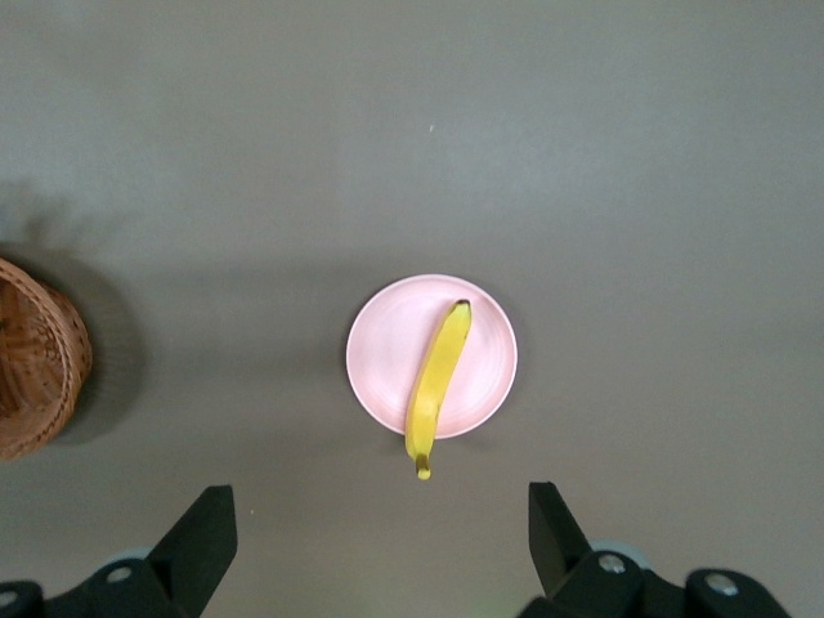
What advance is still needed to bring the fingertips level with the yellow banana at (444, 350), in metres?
About 0.400 m along the axis.
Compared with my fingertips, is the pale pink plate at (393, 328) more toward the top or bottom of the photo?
The pale pink plate at (393, 328) is closer to the top edge than the fingertips.
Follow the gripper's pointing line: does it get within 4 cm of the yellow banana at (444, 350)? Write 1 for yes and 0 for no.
0
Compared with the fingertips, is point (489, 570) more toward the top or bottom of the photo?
Point (489, 570) is closer to the bottom edge than the fingertips.
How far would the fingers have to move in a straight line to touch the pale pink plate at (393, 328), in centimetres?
Around 42.6 cm to the pale pink plate at (393, 328).
